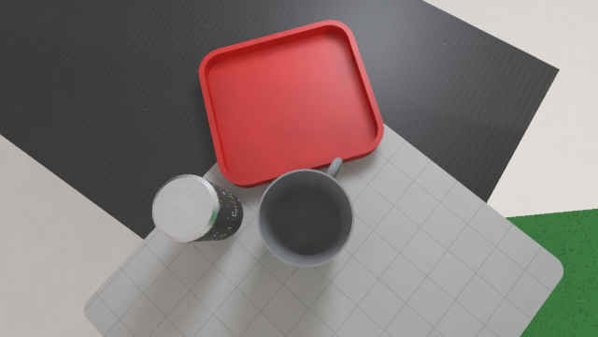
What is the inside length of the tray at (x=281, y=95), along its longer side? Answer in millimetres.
206
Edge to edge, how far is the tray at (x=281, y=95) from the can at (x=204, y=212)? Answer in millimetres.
12
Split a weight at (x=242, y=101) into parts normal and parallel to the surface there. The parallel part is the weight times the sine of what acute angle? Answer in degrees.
0
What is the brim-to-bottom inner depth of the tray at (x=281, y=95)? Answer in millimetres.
18
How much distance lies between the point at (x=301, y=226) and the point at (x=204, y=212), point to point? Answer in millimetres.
147
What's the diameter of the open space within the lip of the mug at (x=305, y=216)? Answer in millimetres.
92
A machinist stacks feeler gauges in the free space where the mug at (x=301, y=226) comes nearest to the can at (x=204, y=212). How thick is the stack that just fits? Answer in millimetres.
37
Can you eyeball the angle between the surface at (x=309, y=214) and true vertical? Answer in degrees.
90
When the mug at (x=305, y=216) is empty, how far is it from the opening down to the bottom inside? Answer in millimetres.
104
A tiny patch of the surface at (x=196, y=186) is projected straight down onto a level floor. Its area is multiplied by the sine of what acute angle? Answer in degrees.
89
